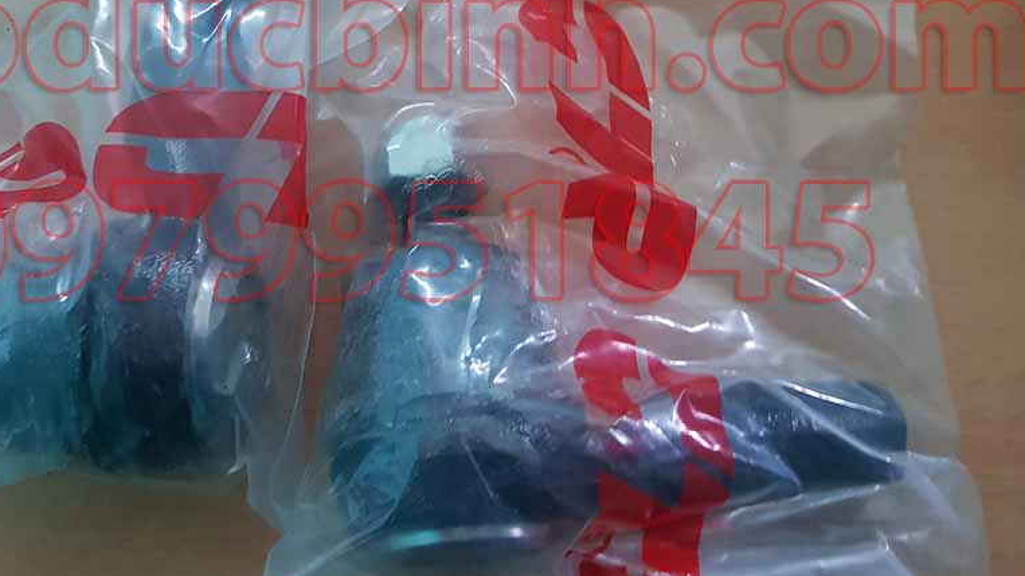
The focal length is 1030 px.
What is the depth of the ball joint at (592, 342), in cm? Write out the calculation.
Opposite edges: (326, 423), (908, 423)
Real size ≈ 11.4 cm
Size in the image = 908 − 326 = 582 px
Distance = focal length × real size / size in the image = 1030 × 11.4 / 582 = 20.2 cm
